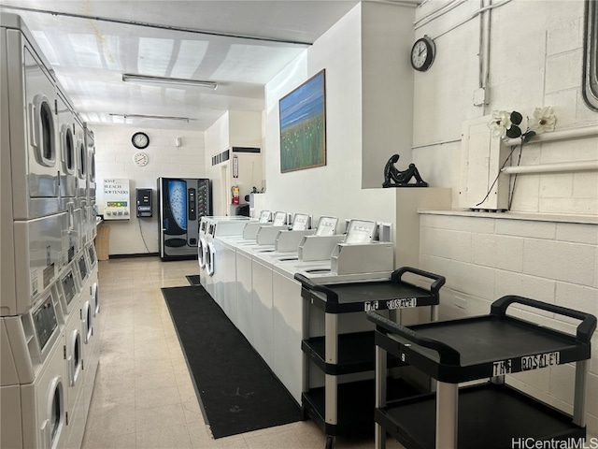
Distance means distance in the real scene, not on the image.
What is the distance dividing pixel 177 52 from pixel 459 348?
4.09 meters

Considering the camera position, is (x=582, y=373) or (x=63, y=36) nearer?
(x=582, y=373)

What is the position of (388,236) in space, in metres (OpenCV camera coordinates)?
(0.63, 0.08, 2.92)

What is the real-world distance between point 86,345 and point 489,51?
314 cm

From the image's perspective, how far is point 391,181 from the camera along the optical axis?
121 inches

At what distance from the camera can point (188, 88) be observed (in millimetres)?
5777

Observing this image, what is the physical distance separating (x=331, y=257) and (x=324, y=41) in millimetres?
2162

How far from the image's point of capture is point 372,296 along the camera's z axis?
2355 mm

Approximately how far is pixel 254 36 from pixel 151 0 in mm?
1032

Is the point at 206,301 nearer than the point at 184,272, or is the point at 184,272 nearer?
the point at 206,301

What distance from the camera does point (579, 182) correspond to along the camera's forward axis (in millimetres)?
2066

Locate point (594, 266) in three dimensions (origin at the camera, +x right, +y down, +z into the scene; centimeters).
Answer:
(126, 18, 177)

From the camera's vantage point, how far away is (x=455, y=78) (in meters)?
2.90

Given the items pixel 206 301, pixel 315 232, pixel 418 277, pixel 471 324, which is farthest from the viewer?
pixel 206 301

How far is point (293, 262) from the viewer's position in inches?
123

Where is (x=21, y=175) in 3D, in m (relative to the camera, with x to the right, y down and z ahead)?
(-0.89, -0.16, 1.32)

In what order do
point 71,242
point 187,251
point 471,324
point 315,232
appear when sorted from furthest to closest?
point 187,251 > point 315,232 > point 71,242 > point 471,324

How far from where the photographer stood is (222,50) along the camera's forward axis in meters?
4.34

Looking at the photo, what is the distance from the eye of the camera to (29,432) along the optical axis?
1.35 m

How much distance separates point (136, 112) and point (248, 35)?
14.2 feet

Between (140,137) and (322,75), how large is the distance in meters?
6.48

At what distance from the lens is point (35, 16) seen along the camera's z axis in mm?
3465

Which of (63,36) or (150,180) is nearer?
(63,36)
